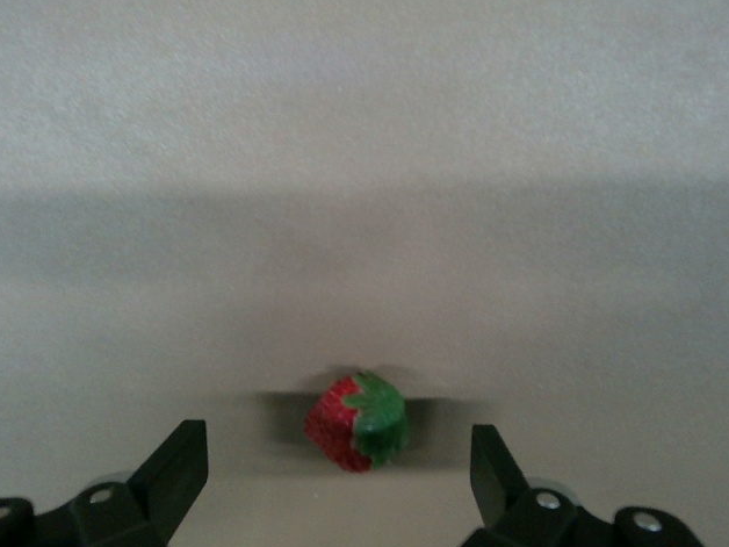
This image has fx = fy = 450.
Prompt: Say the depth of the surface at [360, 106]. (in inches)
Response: The camera is 5.5 in from the surface at [360, 106].

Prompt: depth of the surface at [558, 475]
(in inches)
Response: It's about 6.6 in away.

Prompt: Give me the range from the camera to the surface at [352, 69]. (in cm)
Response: Approximately 13.8 cm.

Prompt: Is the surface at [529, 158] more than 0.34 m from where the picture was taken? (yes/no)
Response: no

